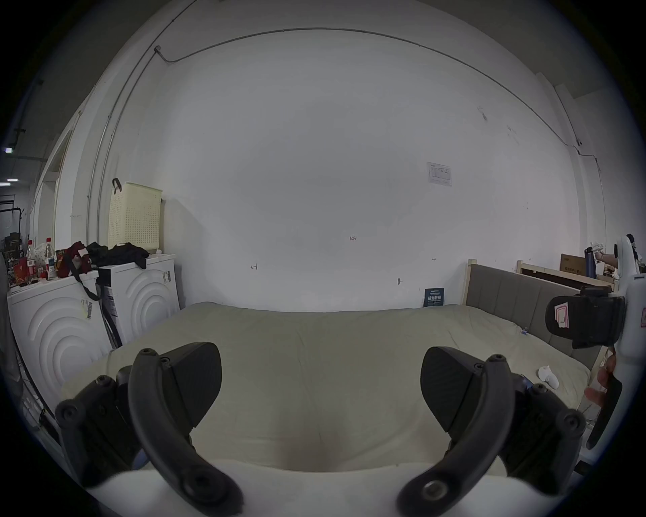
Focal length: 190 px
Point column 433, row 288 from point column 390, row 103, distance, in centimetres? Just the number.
146.4
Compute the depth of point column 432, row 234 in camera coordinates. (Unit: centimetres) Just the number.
121.5
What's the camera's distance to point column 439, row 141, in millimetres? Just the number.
1133
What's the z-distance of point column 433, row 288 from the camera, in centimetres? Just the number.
125.8
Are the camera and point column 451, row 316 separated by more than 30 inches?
yes
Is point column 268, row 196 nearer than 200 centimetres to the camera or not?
yes
